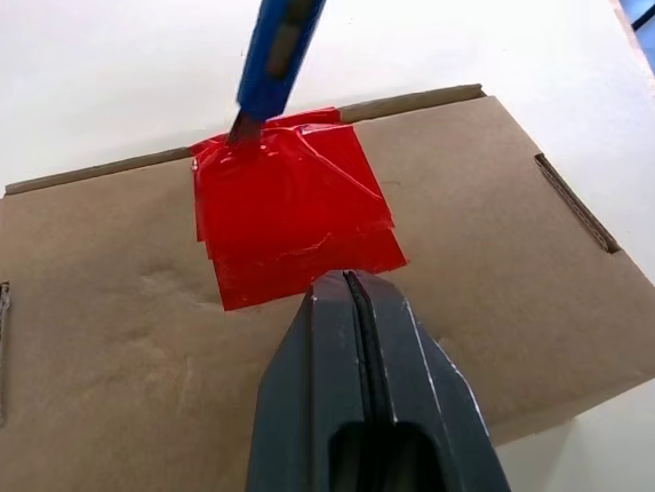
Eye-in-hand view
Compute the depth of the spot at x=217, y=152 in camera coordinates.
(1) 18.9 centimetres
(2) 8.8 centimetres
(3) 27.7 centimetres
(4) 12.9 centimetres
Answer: 4
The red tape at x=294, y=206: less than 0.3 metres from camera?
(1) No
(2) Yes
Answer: 2
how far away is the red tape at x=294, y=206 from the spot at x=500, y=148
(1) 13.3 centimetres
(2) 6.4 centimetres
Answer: 2
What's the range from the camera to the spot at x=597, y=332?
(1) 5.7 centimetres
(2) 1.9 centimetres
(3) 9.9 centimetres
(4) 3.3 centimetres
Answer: 3
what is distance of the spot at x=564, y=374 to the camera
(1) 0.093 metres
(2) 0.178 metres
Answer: 1
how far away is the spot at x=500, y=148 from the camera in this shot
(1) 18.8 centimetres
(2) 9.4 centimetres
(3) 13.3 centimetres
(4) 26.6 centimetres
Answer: 3
